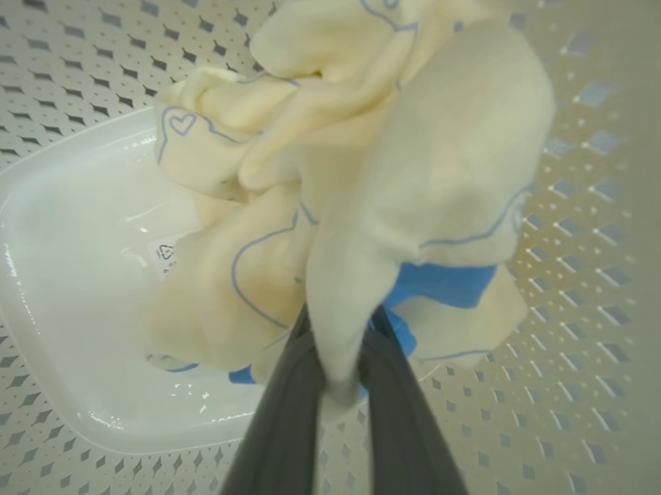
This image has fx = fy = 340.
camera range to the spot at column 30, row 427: 0.190 m
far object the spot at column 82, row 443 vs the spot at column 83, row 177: the spot at column 82, row 443
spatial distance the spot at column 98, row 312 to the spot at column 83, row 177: 0.072 m
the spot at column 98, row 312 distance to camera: 0.184 m
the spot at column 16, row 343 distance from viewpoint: 0.187 m
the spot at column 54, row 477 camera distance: 0.189 m
